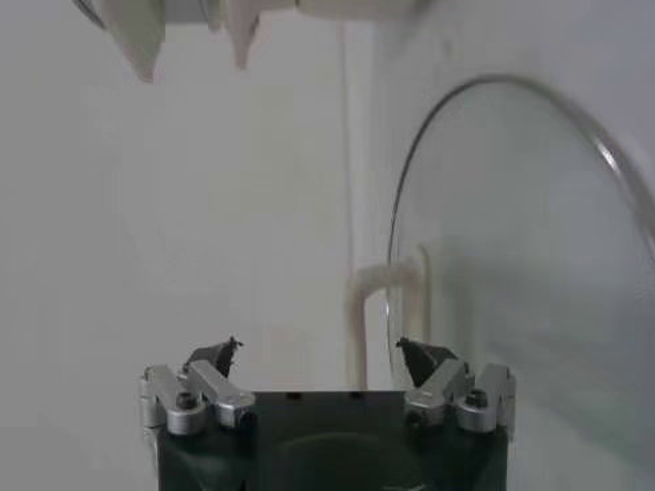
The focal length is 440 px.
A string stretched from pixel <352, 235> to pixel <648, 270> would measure 17.0 in.
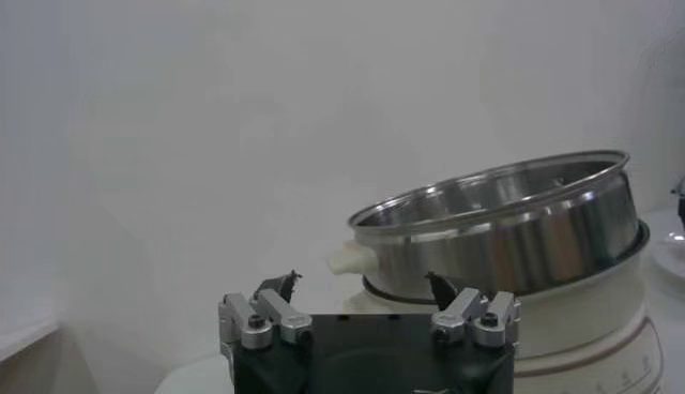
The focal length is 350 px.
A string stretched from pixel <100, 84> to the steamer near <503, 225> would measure 28.2 in.
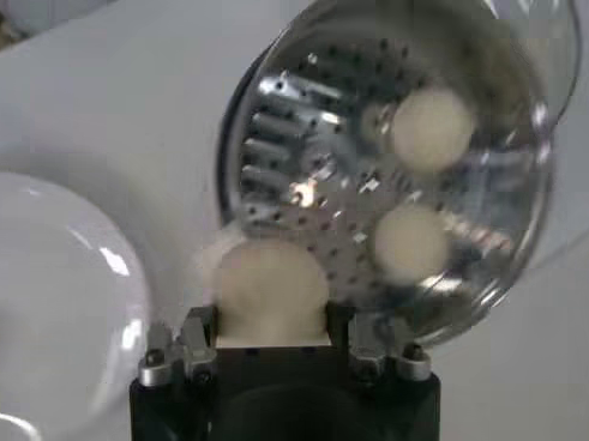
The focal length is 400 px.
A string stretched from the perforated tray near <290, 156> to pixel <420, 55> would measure 6.1 in.
